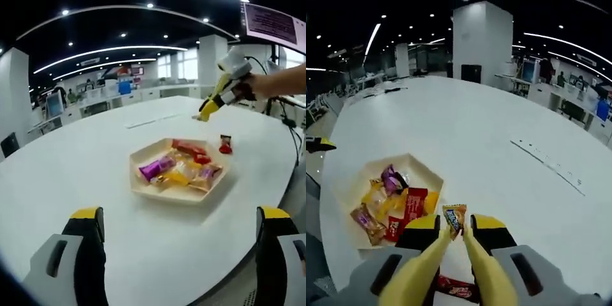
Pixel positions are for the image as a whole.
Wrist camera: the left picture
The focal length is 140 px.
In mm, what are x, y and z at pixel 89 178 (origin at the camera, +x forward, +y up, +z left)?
(315, -63, 165)

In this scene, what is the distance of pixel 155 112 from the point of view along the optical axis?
0.788m

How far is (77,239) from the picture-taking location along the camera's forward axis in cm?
6.1

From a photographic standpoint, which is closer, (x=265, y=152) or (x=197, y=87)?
(x=265, y=152)

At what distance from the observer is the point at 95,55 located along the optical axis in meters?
4.351

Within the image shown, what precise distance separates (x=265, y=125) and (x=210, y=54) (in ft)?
13.744

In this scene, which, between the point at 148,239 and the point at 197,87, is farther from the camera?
the point at 197,87

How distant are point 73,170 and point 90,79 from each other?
7.086 metres

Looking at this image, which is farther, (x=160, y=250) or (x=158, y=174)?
(x=158, y=174)

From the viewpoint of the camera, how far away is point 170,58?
5236 mm

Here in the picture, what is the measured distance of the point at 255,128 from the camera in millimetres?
447

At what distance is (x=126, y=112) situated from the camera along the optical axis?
0.869 meters

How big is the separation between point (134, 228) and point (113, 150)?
11.14 inches

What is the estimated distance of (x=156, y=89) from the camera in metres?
2.577

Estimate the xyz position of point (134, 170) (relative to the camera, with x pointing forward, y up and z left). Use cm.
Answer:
(28.7, -3.7, 4.0)

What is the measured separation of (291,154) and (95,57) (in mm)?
6728

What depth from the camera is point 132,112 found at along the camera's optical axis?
880mm
